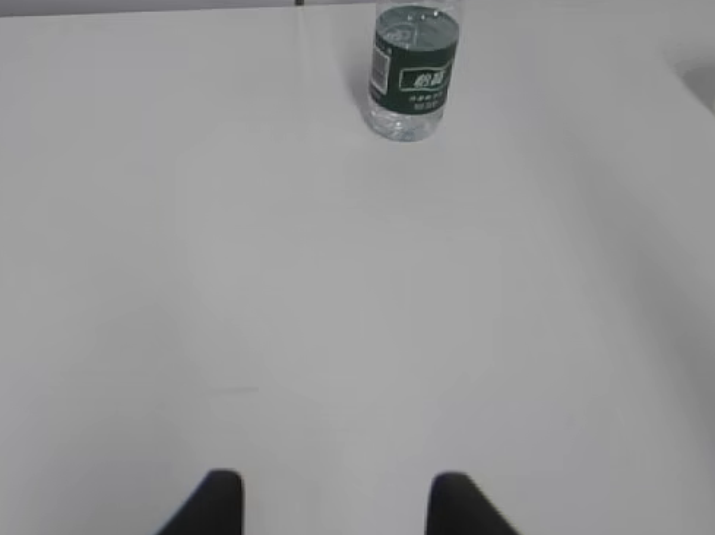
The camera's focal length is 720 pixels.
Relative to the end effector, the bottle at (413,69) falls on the right.
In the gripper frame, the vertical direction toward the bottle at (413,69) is up.
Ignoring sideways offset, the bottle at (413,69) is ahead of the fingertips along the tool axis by 44 cm.
